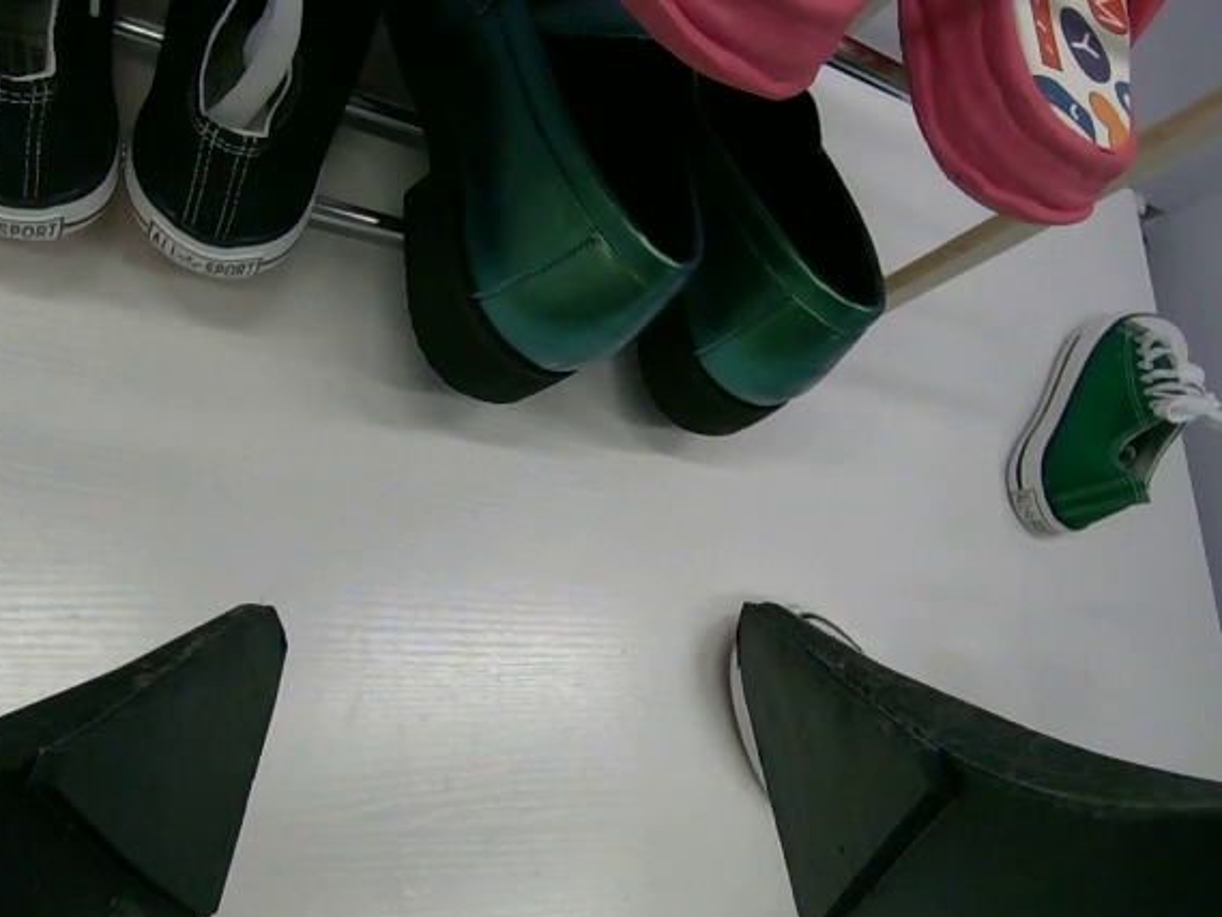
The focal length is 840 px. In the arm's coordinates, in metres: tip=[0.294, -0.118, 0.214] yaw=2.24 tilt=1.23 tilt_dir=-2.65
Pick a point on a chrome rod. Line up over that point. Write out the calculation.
Chrome rod: pixel (336, 215)
Going straight down, the gripper lands at: (278, 710)
Offset right in the image: about -0.001 m
Offset up in the image: about 0.206 m
Image right, in the arm's axes = (cos(yaw), sin(yaw)) = (cos(2.24), sin(2.24)) = (-0.620, 0.784)
Image up, in the arm's axes = (-sin(yaw), cos(yaw)) = (-0.784, -0.620)
Move = offset right * image right + offset up * image up = -0.001 * (-0.620, 0.784) + 0.206 * (-0.784, -0.620) = (-0.161, -0.129) m
New position = tip + move = (0.294, -0.118) + (-0.161, -0.129) = (0.133, -0.247) m
Distance to move = sqrt((-0.161)^2 + (-0.129)^2) = 0.206 m
Lined up to begin with (within 0.02 m)? 0.206 >= 0.02, so no
